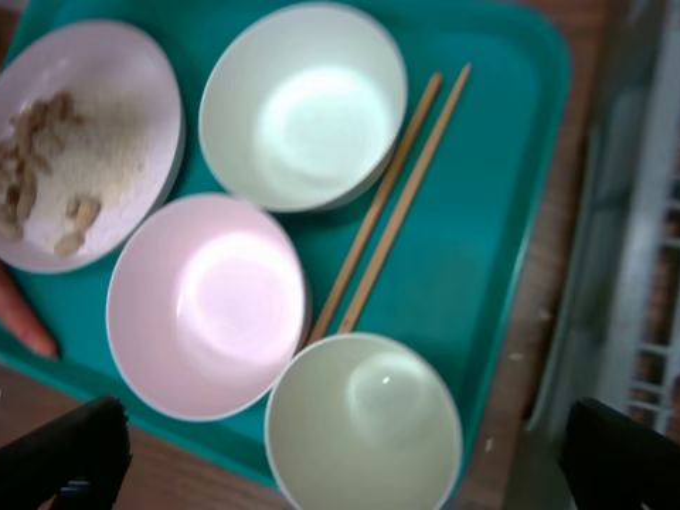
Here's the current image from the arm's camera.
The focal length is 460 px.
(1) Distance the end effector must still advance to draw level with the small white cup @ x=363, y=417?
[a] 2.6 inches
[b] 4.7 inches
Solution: b
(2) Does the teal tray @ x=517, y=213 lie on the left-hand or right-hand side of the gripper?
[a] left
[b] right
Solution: b
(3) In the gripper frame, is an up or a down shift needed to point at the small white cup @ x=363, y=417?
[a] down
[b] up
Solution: a
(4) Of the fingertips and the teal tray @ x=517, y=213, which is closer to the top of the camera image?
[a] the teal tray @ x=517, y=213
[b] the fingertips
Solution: a
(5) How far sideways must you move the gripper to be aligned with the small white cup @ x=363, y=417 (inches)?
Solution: right 0.4 inches
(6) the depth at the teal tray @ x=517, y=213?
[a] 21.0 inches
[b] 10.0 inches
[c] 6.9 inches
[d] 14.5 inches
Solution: b
